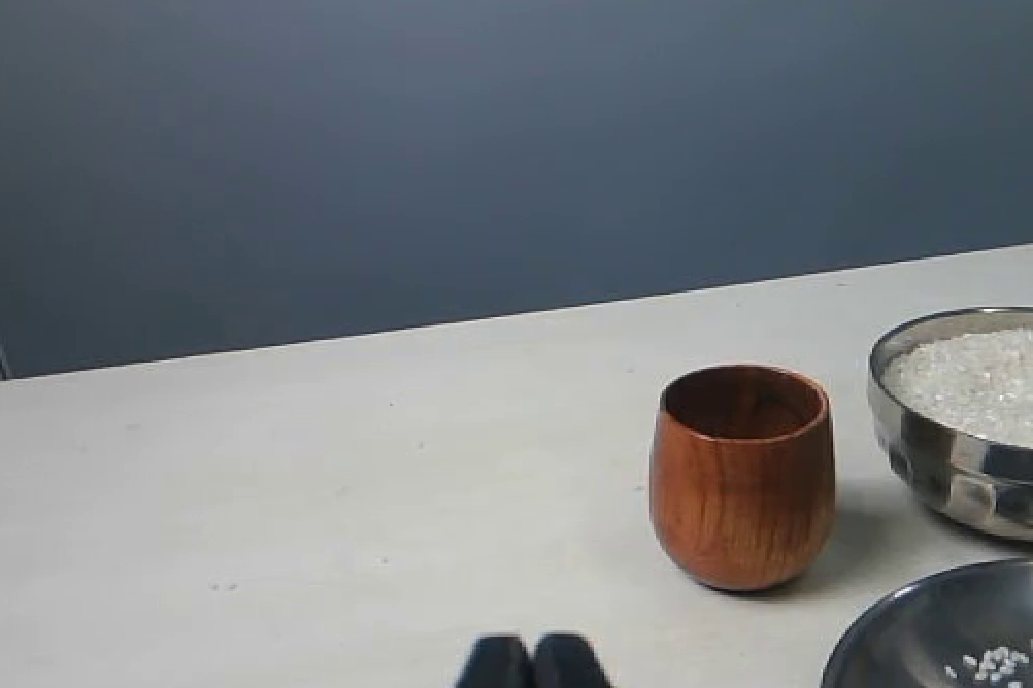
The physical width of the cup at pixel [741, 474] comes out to 0.070 metres.
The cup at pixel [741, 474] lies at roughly 0.378 metres from the camera.
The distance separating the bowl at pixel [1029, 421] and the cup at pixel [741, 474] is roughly 0.125 metres.
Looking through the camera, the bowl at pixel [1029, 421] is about 0.407 metres away.
